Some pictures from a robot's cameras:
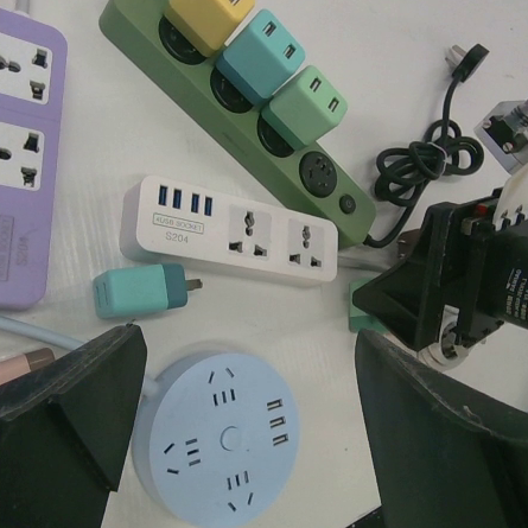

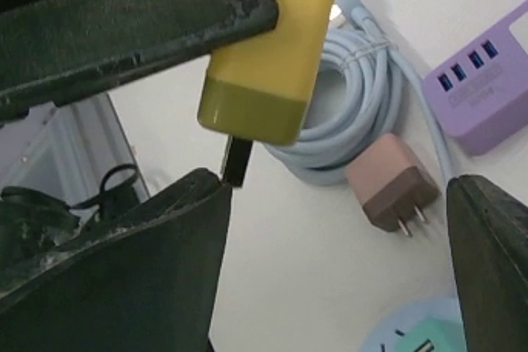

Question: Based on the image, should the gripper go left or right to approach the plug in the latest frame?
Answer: right

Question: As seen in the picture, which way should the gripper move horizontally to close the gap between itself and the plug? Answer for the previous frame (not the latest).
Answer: left

